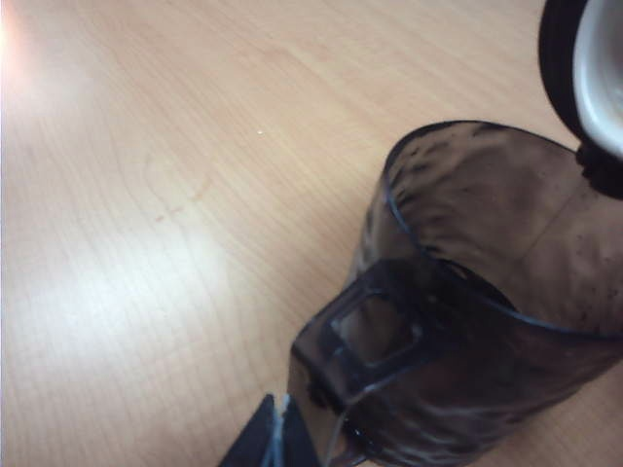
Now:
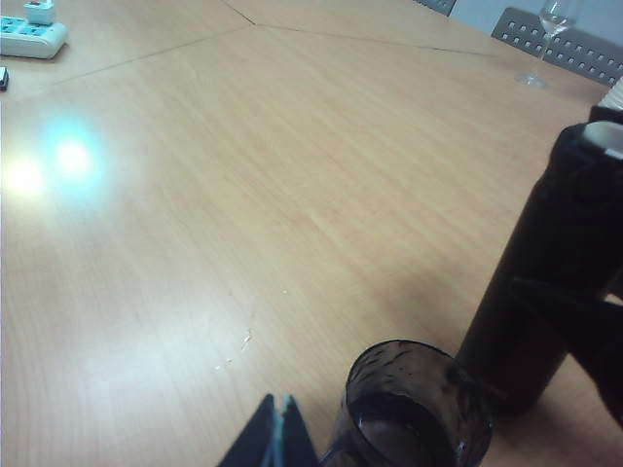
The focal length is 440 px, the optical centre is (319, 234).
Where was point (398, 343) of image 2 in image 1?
[472, 129]
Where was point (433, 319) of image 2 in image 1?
hidden
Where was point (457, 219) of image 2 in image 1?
[479, 64]
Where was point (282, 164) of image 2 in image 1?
out of view
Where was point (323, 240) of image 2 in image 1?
[310, 77]
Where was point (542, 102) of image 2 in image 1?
out of view
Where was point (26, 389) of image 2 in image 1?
out of view
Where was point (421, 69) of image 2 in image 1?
out of view
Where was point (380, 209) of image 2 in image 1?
[382, 49]
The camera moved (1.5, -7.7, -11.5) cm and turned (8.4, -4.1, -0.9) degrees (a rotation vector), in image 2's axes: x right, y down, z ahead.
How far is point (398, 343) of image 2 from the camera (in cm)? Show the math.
In image 1: (472, 129)
Lens distortion: small
Corrected for the turn = (472, 129) rotated by (-8.4, 4.1, 0.9) degrees = (505, 196)
Parallax in y = 196 - 343 = -147 px
Pixels from centre = 196 - 234 = -38 px
Depth = (focal length * move down - pixels from centre * move ahead) / parallax = (440 * (-7.7) - (-38) * (-11.5)) / (-147) = (-3388 - 437) / (-147) = -3825 / (-147) = 26.0 cm
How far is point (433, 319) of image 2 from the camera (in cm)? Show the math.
In image 1: hidden, so can't triangulate
Estimated depth ~ 40.5 cm
